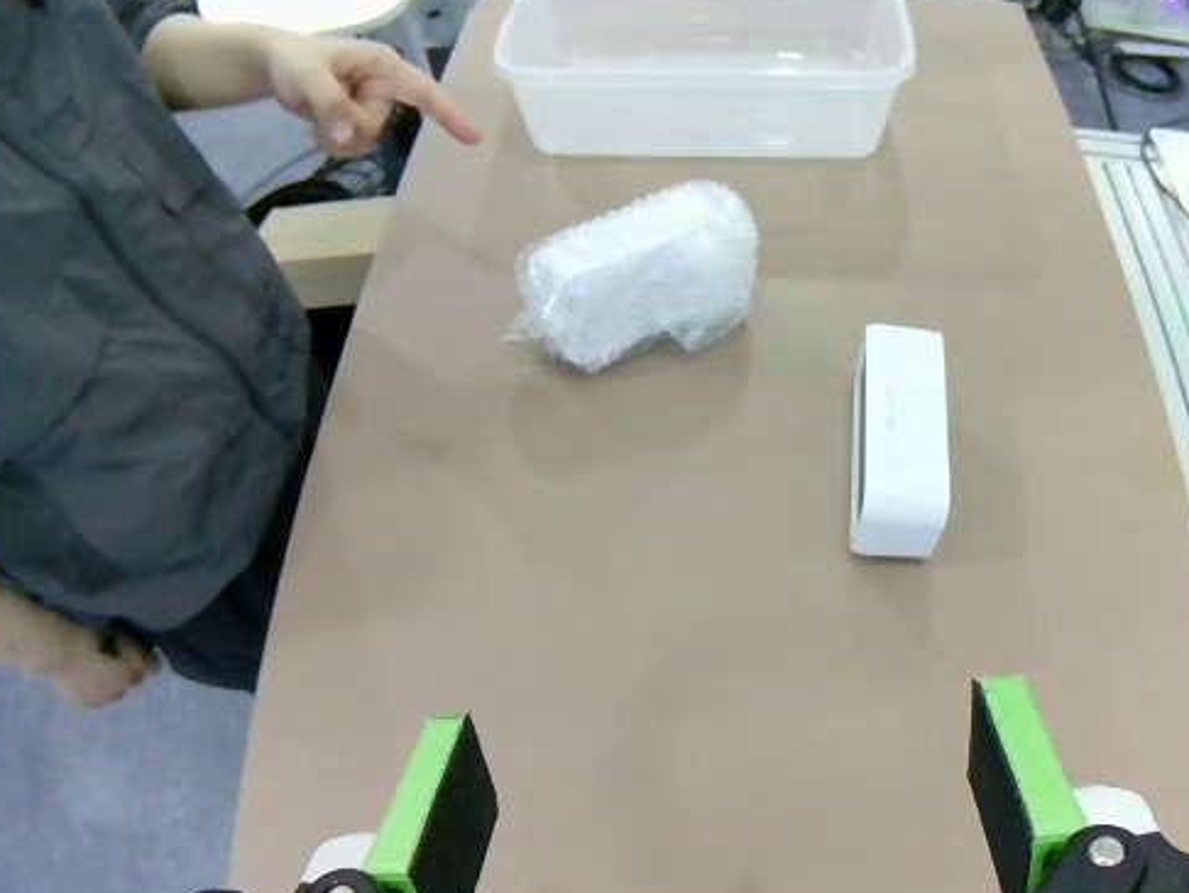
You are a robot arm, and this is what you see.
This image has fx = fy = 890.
Would the bubble-wrapped clock make it through a 3.8cm-wide passage? (Y/N) -> N
Work out how far the bubble-wrapped clock is from the camera's viewpoint. -> approximately 54.9cm
